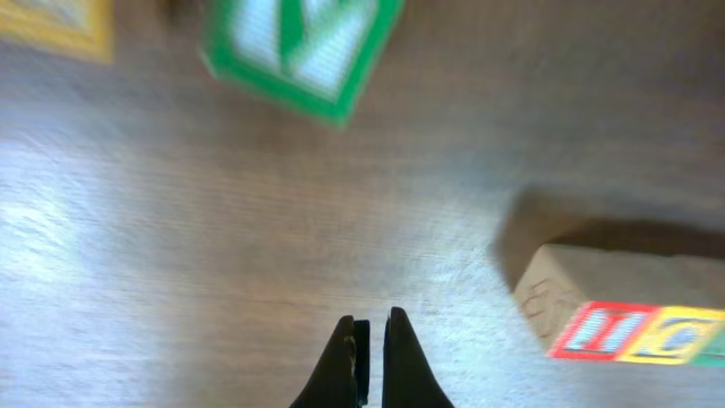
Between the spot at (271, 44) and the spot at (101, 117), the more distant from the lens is the spot at (101, 117).
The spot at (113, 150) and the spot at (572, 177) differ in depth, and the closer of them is the spot at (113, 150).
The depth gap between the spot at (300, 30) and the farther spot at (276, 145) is 43 mm.
